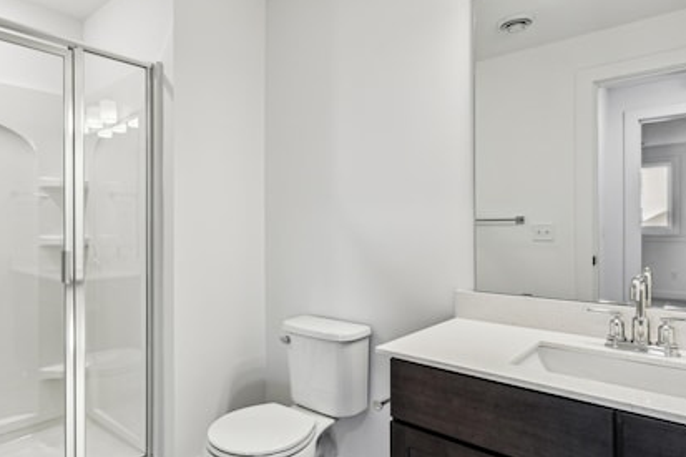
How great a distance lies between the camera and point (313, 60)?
87.8 inches

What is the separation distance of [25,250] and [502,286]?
2125mm

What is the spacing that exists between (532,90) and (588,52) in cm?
19

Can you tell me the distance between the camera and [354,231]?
6.89 feet

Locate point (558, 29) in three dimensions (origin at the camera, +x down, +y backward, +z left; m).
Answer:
(-0.66, -1.69, -0.70)

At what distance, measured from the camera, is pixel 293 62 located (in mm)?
2304

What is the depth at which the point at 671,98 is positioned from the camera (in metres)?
1.51

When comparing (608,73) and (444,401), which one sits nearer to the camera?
(444,401)

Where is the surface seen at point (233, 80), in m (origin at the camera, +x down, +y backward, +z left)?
(-0.73, -2.26, 0.55)

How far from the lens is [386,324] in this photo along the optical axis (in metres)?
2.01

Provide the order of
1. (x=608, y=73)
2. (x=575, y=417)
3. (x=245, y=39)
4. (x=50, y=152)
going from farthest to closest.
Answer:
(x=245, y=39) > (x=50, y=152) > (x=608, y=73) > (x=575, y=417)

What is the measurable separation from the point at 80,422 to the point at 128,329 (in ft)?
1.42

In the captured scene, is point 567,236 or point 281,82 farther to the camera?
point 281,82

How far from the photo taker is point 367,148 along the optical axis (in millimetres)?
2059

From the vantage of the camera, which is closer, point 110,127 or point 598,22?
point 598,22

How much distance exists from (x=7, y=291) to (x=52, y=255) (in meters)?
0.42

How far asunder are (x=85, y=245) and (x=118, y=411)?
81cm

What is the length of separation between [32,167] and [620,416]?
2338mm

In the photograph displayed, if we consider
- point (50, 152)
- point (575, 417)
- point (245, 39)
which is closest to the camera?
point (575, 417)

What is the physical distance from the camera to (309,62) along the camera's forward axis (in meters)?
2.24

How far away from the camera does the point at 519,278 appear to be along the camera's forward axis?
5.69 feet

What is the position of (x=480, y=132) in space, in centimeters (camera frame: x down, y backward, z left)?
(-35, -180, -48)

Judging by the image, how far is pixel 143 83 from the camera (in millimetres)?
2040
